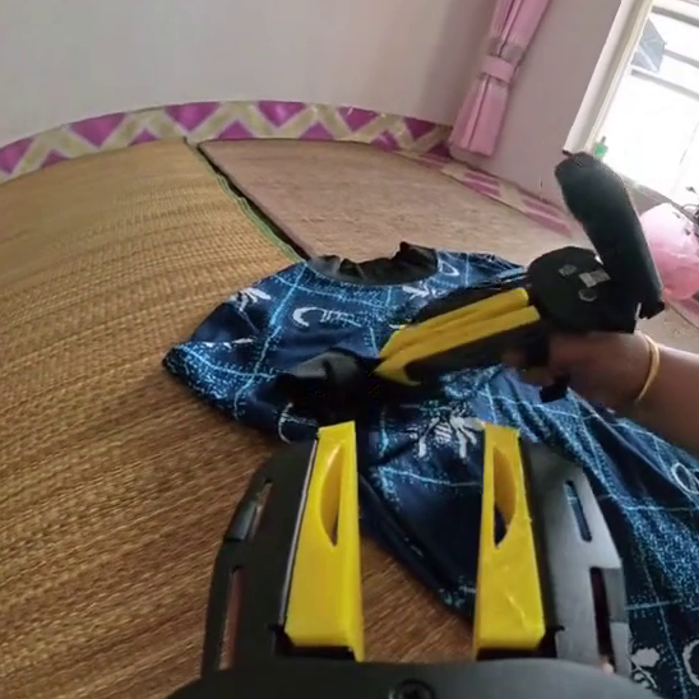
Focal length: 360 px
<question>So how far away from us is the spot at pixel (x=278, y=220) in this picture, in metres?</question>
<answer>0.914 metres</answer>
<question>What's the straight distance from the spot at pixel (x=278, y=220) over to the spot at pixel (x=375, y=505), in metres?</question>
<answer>0.806 metres</answer>
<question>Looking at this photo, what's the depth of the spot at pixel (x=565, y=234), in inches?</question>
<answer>61.4 inches</answer>
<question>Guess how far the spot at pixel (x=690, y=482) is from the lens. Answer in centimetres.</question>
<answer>34.3 centimetres</answer>
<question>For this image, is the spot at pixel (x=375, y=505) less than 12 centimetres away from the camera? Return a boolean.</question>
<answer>false</answer>
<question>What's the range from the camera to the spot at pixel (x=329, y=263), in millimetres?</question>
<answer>694 millimetres</answer>
